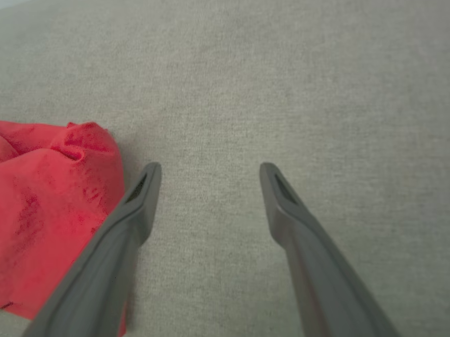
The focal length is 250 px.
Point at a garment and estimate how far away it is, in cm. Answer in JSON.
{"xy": [19, 189], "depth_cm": 16.9}
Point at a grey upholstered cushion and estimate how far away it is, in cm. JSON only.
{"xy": [349, 77], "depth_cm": 18.6}
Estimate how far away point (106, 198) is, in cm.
16.5
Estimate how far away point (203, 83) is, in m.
0.217
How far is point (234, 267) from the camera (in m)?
0.159
